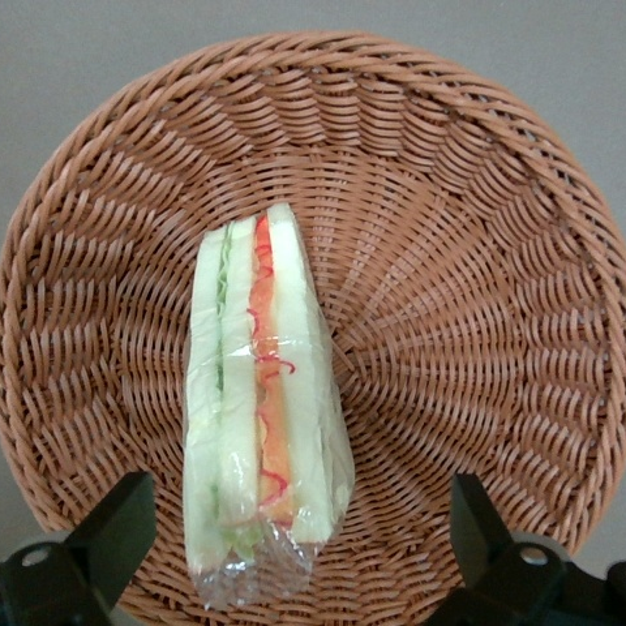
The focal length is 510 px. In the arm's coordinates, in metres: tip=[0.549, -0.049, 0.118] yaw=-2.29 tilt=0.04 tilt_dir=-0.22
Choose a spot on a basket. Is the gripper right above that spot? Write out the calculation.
Basket: at (471, 261)
Where the gripper would land: (306, 481)
Gap right in the image: about 0.075 m
Gap up in the image: about 0.068 m
Image right, in the arm's axes = (cos(yaw), sin(yaw)) = (cos(-2.29), sin(-2.29)) = (-0.659, -0.752)
Image up, in the arm's axes = (-sin(yaw), cos(yaw)) = (0.752, -0.659)
Move = gap right * image right + gap up * image up = 0.075 * (-0.659, -0.752) + 0.068 * (0.752, -0.659) = (0.002, -0.101) m
Goal = tip + move = (0.549, -0.049) + (0.002, -0.101) = (0.551, -0.150) m
Distance to move = sqrt(0.002^2 + (-0.101)^2) = 0.101 m
Lined up (within 0.02 m)? 0.101 >= 0.02, so no
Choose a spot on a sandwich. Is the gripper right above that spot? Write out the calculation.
Sandwich: at (262, 417)
Where the gripper would land: (306, 481)
Gap right in the image: about -0.017 m
Gap up in the image: about 0.017 m
Image right, in the arm's axes = (cos(yaw), sin(yaw)) = (cos(-2.29), sin(-2.29)) = (-0.659, -0.752)
Image up, in the arm's axes = (-sin(yaw), cos(yaw)) = (0.752, -0.659)
Move = gap right * image right + gap up * image up = -0.017 * (-0.659, -0.752) + 0.017 * (0.752, -0.659) = (0.024, 0.002) m
Goal = tip + move = (0.549, -0.049) + (0.024, 0.002) = (0.573, -0.047) m
Distance to move = sqrt(0.024^2 + 0.002^2) = 0.024 m
Lined up (within 0.02 m)? 0.024 >= 0.02, so no
